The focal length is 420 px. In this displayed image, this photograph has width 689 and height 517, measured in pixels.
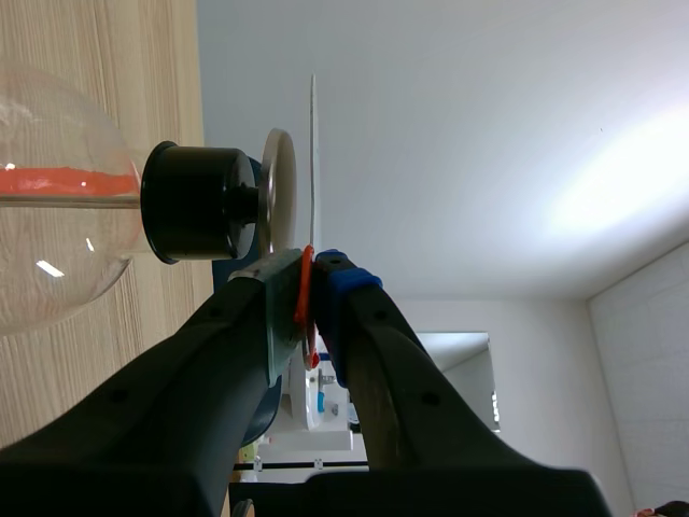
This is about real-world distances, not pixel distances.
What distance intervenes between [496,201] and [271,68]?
1.072 m

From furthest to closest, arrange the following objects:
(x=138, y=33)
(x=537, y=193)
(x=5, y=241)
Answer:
(x=537, y=193) → (x=138, y=33) → (x=5, y=241)

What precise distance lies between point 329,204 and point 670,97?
122.1cm

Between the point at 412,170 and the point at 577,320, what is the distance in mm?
1875

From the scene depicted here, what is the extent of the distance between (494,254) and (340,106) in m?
1.285

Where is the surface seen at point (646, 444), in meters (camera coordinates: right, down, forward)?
(1.602, 1.021, 2.250)

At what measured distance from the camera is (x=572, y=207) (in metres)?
1.792

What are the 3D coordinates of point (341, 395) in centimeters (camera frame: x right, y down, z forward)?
(-5.5, 84.8, 255.3)

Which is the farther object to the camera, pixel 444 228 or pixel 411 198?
pixel 444 228

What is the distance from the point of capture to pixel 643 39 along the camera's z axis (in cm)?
106.8

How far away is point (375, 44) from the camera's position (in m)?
1.095

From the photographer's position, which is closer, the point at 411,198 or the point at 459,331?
the point at 411,198

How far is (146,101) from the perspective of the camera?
354 mm

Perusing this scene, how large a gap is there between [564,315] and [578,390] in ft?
1.580

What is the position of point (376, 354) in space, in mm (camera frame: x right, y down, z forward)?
(5, 18, 76)

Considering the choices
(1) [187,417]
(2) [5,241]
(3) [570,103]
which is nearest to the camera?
(1) [187,417]

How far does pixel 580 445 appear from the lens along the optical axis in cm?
246.6

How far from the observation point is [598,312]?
2685 mm

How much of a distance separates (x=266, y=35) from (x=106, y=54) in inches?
34.65

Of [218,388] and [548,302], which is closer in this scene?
[218,388]

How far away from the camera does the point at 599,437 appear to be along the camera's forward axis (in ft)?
8.120

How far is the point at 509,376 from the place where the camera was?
263.7 cm

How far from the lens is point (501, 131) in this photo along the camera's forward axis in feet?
4.561
